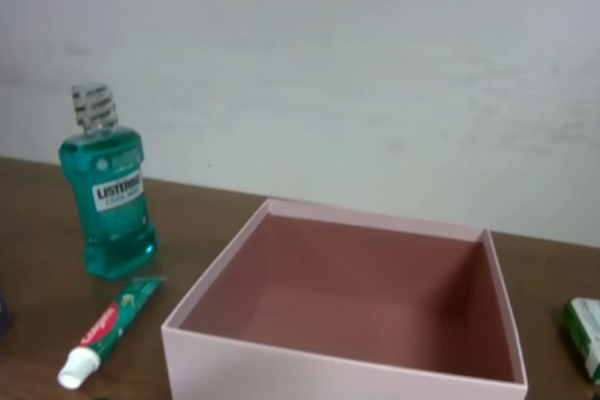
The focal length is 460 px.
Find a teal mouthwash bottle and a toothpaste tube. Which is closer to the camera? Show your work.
Teal mouthwash bottle: pixel (103, 151), depth ≈ 40.1 cm
Toothpaste tube: pixel (96, 346), depth ≈ 33.8 cm
Depths: 33.8 < 40.1
Closer to the camera: toothpaste tube
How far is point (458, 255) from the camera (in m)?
0.399
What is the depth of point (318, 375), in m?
0.251
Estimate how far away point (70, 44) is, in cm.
63.3
